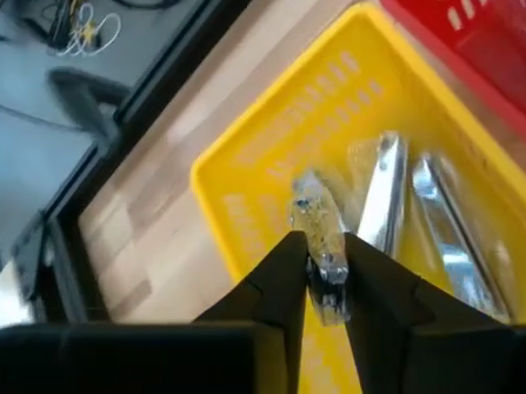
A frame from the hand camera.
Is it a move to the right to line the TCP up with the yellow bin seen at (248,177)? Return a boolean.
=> false
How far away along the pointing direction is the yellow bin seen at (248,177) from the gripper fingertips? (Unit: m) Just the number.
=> 0.097
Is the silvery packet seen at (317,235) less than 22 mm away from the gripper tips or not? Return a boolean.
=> true
